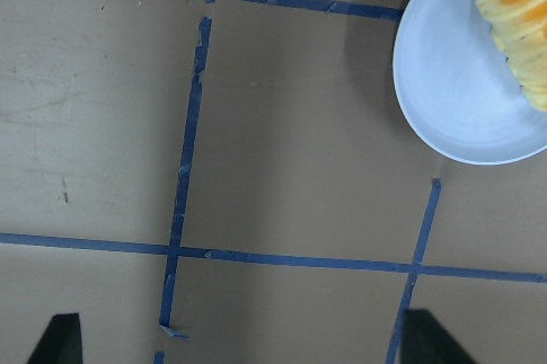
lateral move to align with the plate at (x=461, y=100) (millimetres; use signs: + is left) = -226
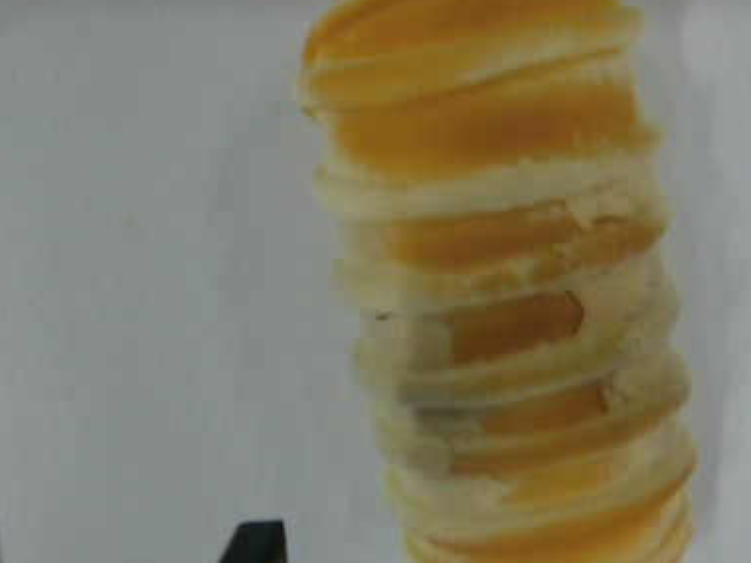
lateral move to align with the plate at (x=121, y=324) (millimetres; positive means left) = +91
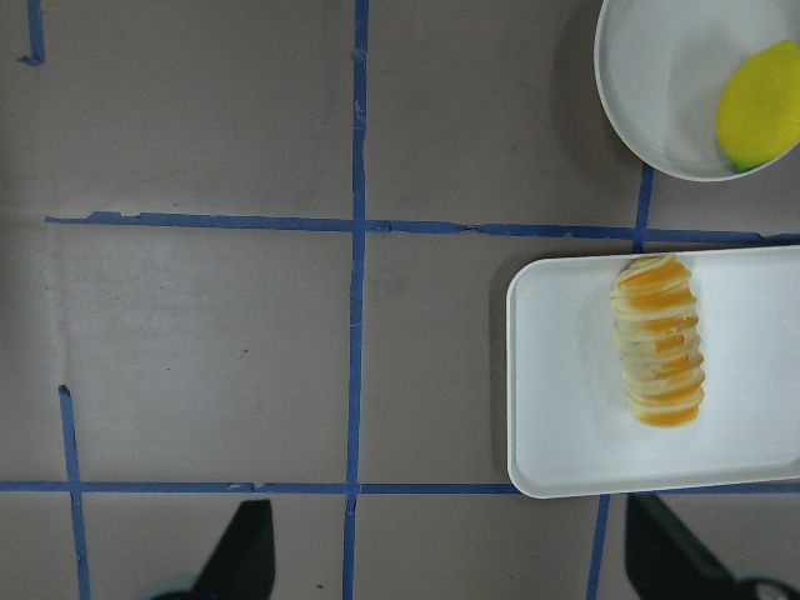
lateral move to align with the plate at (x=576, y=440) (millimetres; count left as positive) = -146
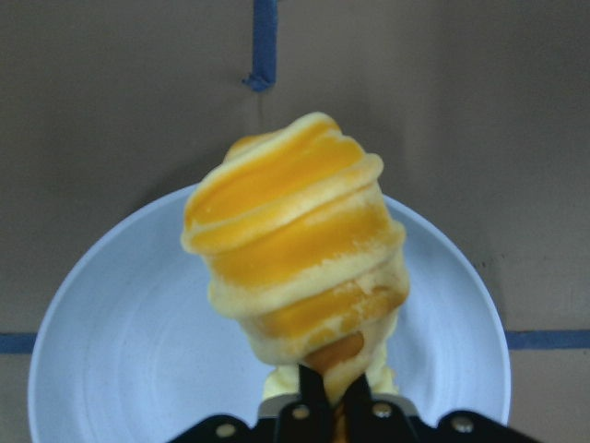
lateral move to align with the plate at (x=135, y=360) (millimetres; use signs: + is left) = +84
